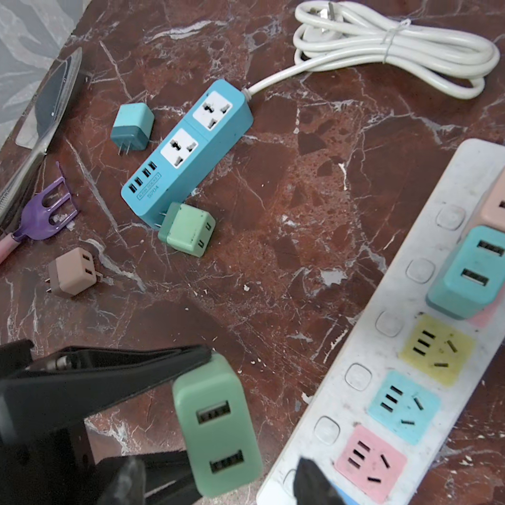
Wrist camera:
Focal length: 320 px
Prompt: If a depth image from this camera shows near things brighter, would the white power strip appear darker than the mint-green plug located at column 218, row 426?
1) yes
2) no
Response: 1)

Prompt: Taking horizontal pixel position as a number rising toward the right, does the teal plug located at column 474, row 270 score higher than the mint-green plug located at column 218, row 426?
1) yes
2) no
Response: 1)

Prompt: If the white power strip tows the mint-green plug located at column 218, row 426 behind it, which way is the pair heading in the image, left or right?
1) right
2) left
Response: 1)

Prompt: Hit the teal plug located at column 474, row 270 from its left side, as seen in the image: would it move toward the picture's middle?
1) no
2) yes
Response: 1)

